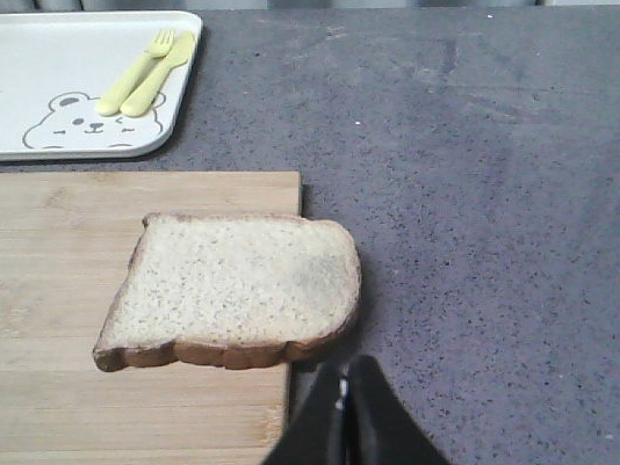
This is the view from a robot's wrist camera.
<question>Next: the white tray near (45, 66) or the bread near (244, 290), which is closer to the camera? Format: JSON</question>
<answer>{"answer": "bread"}</answer>
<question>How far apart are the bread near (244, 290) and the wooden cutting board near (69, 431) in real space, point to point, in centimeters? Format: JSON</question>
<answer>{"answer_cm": 11}</answer>
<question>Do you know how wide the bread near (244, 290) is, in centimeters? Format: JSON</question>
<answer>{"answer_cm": 14}</answer>
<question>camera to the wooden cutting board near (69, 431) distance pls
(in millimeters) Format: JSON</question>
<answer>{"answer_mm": 286}</answer>
